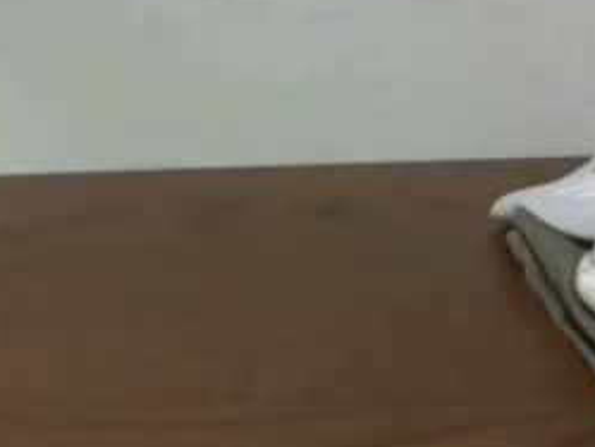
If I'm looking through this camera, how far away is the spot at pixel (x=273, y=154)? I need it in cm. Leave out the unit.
61.8
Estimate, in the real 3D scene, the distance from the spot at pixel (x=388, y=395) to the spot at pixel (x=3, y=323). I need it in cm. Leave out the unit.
20.9
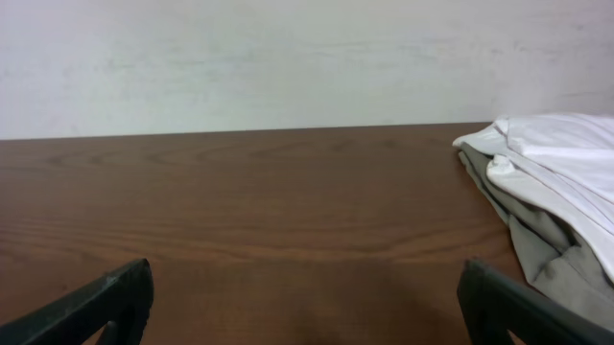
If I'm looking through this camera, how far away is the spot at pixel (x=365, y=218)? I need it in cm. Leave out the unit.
37.3
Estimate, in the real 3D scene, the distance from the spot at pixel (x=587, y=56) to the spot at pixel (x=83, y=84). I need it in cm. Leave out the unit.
91.6
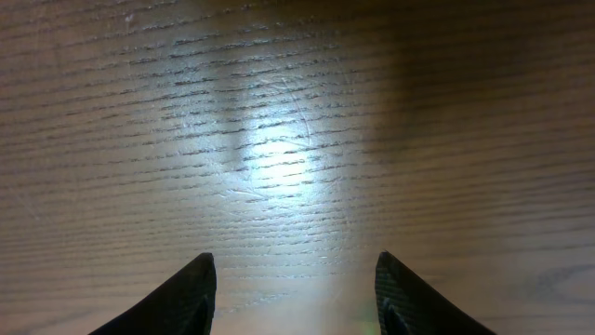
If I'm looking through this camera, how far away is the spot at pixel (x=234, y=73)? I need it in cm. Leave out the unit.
9.0
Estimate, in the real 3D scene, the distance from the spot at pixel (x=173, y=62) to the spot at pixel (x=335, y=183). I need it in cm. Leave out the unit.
7.0
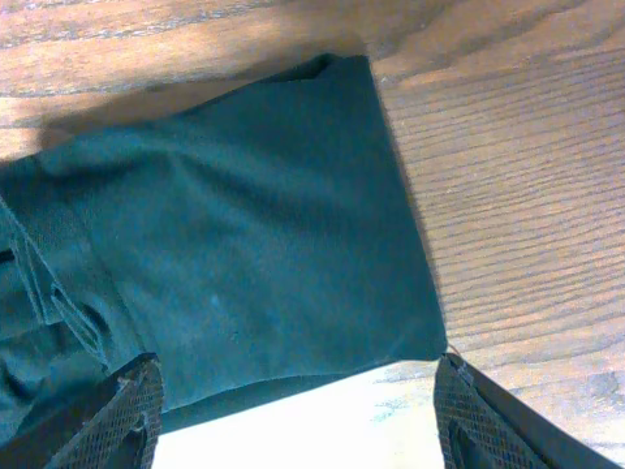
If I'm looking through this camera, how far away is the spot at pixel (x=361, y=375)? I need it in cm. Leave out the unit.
24.6
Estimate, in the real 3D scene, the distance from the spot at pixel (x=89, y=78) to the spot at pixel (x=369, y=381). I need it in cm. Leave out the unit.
22.0
